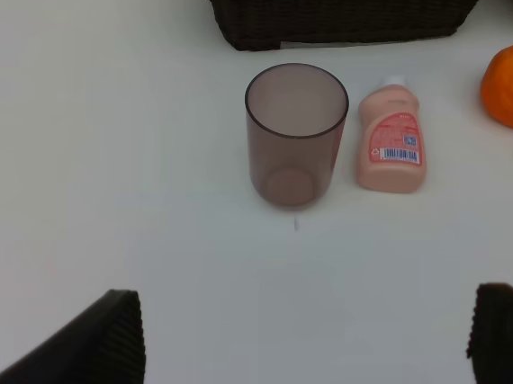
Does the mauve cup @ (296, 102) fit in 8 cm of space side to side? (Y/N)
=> Y
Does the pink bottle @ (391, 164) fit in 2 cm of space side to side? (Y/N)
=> N
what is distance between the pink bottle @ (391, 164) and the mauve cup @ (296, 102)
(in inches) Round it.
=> 4 in
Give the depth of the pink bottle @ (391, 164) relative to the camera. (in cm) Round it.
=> 42 cm
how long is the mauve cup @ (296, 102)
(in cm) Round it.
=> 11 cm
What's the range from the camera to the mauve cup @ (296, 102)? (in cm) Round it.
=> 38 cm
